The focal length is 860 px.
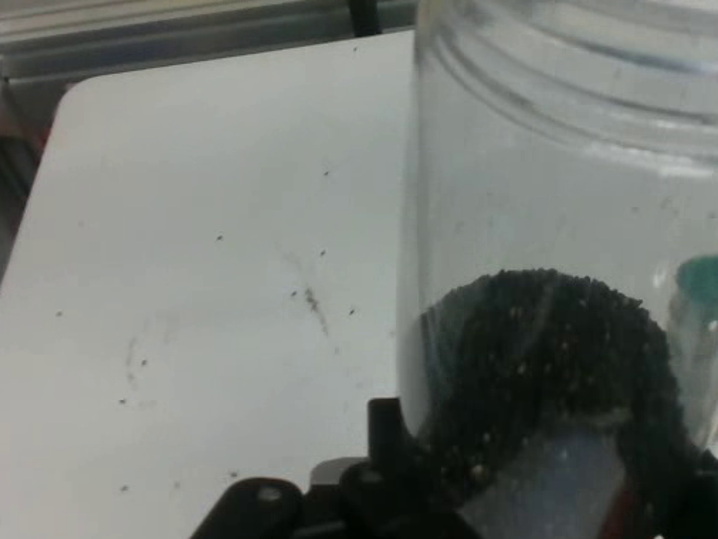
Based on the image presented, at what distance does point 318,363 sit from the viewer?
19.67 inches

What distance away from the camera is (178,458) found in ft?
1.554

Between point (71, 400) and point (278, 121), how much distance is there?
0.262 meters

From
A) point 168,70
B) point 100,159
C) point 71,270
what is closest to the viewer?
point 71,270

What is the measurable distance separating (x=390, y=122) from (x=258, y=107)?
0.110m

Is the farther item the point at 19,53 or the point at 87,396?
the point at 19,53

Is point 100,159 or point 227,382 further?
point 100,159

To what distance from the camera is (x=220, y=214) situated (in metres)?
0.599

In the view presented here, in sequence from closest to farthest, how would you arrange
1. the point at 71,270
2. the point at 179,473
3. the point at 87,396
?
1. the point at 179,473
2. the point at 87,396
3. the point at 71,270

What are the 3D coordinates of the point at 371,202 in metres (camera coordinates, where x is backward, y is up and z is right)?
(-0.582, 0.046, 0.008)

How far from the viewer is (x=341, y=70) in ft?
2.254

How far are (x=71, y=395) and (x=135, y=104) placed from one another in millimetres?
280

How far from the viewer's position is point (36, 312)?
0.567 meters

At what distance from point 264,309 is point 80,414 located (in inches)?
4.86

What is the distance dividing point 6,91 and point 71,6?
0.111 m

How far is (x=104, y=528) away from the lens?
0.454m

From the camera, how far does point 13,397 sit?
0.523 m

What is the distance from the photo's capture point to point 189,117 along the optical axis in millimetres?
680

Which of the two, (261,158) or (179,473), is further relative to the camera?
(261,158)

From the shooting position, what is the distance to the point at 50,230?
61.8 centimetres

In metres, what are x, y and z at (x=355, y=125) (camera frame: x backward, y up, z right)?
(-0.639, 0.107, -0.003)

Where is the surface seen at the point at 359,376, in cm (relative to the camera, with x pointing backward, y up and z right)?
(-48.9, -6.1, 0.0)

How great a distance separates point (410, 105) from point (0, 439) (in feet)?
1.178
